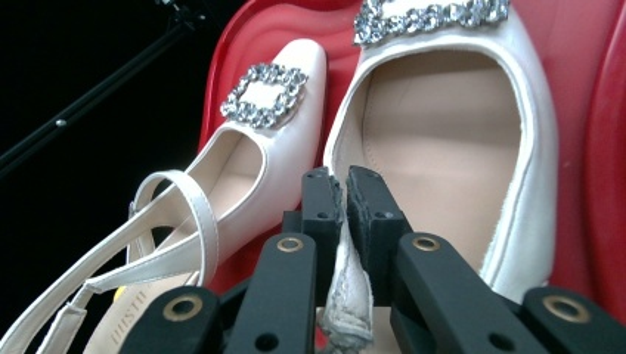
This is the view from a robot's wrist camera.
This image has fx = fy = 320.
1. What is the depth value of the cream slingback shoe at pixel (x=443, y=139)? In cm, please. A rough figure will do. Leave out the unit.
14
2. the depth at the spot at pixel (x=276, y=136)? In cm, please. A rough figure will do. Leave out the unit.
17
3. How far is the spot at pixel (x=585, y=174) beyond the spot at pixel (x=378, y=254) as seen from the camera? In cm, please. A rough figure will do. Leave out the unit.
3
